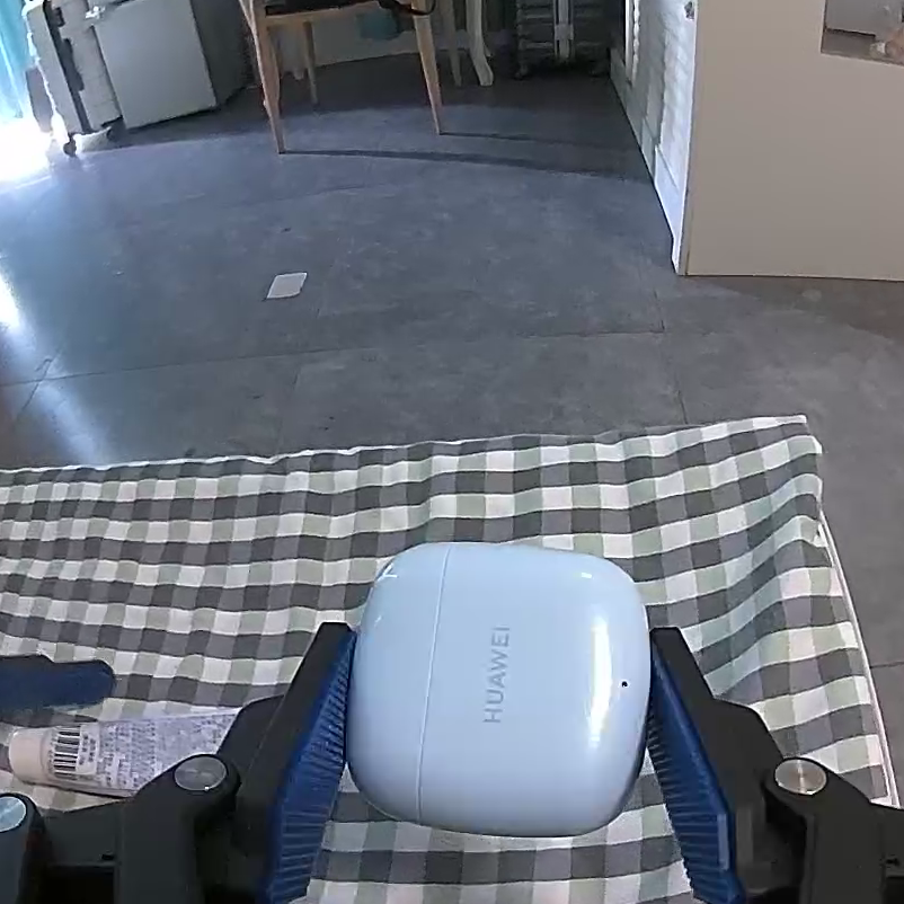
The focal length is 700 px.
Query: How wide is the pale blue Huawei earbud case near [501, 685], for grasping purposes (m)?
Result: around 0.05 m
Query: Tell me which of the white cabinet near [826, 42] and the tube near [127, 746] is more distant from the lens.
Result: the white cabinet
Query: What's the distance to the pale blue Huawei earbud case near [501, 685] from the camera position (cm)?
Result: around 10 cm
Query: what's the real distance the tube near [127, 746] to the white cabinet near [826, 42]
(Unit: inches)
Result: around 46 in
